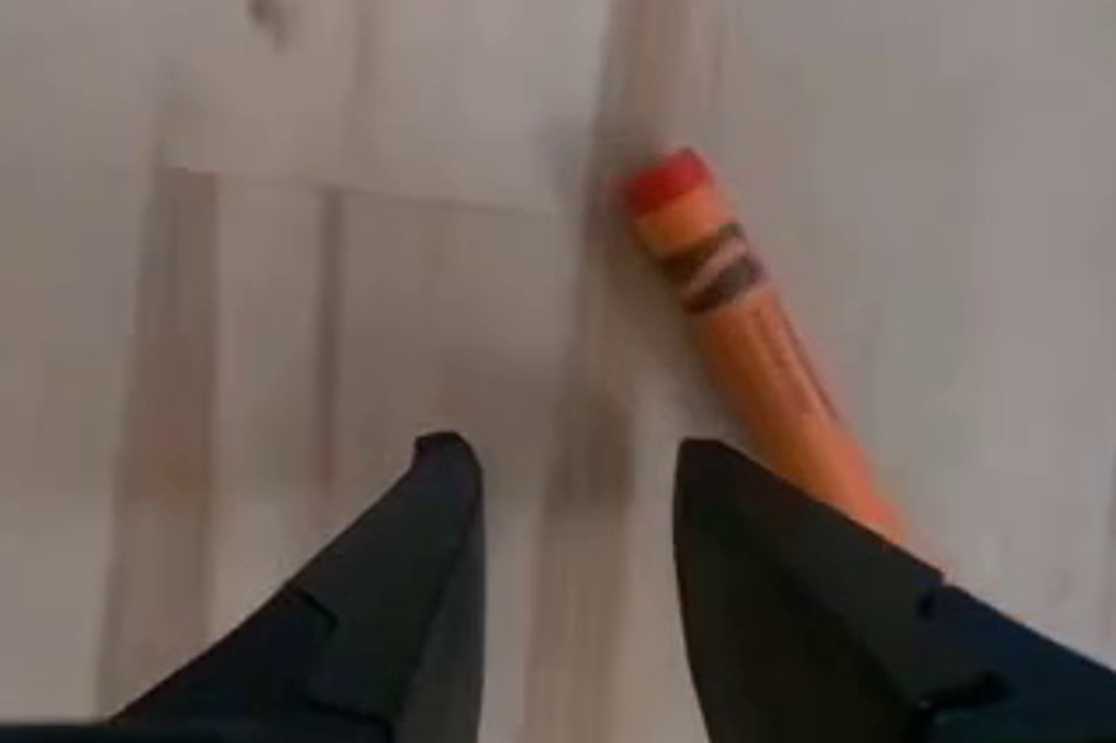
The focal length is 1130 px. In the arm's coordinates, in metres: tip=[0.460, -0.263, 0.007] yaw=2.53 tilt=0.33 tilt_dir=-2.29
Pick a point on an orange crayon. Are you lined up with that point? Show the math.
Orange crayon: at (755, 347)
Where the gripper would land: (595, 477)
Gap right in the image ≈ 0.014 m
Gap up in the image ≈ 0.013 m
Image right, in the arm's axes = (cos(yaw), sin(yaw)) = (cos(2.53), sin(2.53)) = (-0.819, 0.574)
Image up, in the arm's axes = (-sin(yaw), cos(yaw)) = (-0.574, -0.819)
Move = gap right × image right + gap up × image up = 0.014 × (-0.819, 0.574) + 0.013 × (-0.574, -0.819) = (-0.019, -0.003) m
New position = tip + move = (0.460, -0.263) + (-0.019, -0.003) = (0.441, -0.266) m
Length of the move = √((-0.019)² + (-0.003)²) = 0.019 m
Lined up (within 0.02 m)? 0.019 < 0.02, so yes
